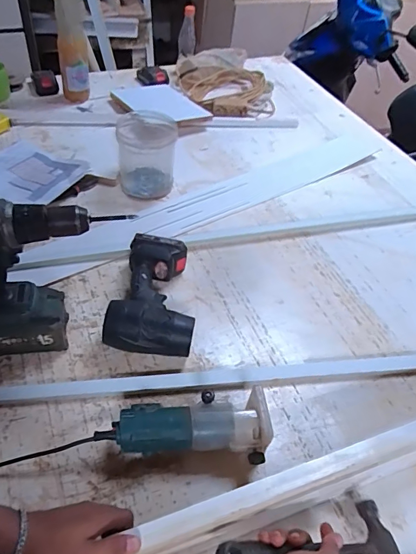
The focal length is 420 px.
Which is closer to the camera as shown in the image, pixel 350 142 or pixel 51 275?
pixel 51 275

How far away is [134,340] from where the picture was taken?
0.676 m

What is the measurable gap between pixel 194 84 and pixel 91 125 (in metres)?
0.434

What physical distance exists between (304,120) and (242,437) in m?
1.198

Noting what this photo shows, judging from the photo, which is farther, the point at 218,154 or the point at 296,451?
the point at 218,154

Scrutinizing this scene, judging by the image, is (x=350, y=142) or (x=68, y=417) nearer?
(x=68, y=417)

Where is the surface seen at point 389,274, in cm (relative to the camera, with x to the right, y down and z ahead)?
(39.1, 0.0, 97.8)

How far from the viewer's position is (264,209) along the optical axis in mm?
1101

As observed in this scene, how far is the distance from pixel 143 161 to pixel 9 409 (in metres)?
0.696

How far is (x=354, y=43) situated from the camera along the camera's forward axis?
2.051 meters

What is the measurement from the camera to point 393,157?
1364mm

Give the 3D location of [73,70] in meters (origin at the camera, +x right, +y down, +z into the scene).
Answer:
(-0.452, -0.676, 1.402)

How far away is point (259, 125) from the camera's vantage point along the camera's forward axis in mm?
1406

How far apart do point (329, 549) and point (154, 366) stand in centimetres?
38.0

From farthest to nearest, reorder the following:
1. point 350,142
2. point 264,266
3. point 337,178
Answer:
point 350,142, point 337,178, point 264,266

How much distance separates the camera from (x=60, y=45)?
1.381 meters

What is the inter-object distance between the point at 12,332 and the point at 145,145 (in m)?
0.584

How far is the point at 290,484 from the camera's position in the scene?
1.660 feet

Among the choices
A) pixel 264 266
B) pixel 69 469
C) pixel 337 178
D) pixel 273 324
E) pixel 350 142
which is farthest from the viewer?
pixel 350 142

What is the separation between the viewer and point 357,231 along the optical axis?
3.550 ft

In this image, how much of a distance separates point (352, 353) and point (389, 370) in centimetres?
6.7

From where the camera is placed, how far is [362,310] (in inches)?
34.81

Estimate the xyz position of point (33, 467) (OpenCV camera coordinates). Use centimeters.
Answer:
(-26.0, 28.4, 57.0)
